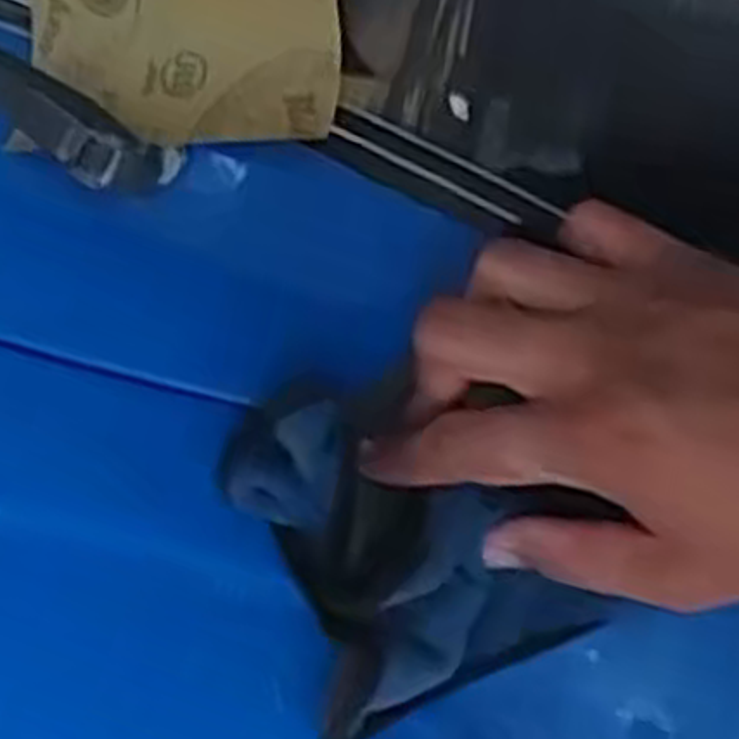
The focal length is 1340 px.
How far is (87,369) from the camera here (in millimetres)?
524

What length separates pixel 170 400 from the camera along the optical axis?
518 mm

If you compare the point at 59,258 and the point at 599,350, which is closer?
the point at 599,350

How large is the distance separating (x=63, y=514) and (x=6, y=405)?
2.01 inches

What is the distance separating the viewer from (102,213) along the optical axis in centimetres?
54.1

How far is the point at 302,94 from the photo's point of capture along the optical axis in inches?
20.18

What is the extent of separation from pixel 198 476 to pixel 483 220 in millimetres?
146

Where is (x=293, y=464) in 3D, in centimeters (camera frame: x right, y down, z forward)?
(-2.7, 3.3, 47.2)

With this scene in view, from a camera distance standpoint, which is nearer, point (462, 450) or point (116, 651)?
point (462, 450)

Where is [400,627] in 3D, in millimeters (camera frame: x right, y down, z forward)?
(10, 86, 452)

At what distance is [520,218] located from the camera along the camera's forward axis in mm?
515

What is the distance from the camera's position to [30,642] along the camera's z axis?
0.49 meters

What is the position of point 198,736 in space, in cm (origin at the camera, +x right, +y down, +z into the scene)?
(-6.1, 13.0, 48.5)

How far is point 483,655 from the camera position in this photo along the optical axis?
0.48 metres

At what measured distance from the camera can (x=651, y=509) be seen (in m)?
0.41

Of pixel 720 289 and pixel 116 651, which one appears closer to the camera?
pixel 720 289

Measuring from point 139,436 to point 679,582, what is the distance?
20.9 cm

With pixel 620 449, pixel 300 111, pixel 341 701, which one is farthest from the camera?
pixel 300 111

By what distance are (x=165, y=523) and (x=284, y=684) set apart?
0.07 metres

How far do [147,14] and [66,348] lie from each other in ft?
0.46

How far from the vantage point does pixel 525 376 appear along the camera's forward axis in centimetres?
43.1

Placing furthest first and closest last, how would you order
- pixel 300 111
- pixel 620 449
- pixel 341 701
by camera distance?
pixel 300 111
pixel 341 701
pixel 620 449
